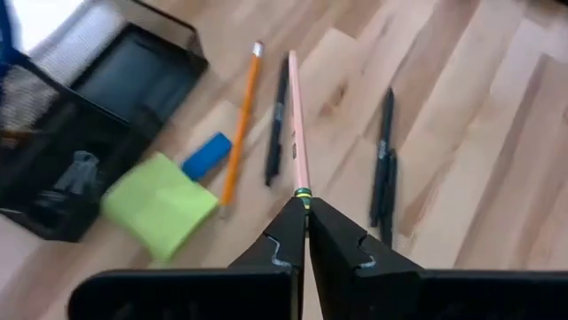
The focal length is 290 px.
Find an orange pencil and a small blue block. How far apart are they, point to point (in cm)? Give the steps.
Orange pencil: pixel (257, 50), depth ≈ 31.0 cm
Small blue block: pixel (201, 161), depth ≈ 26.2 cm
Difference in the image plane ≈ 12.9 cm
Depth difference = 31.0 - 26.2 = 4.8 cm
Total distance = √(difference in the image plane² + depth difference²) = √(12.9² + 4.8²) = 13.8 cm
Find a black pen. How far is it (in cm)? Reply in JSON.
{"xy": [275, 147], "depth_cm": 27.4}
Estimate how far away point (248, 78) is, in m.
0.30
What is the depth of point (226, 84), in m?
0.30
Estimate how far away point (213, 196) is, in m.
0.26
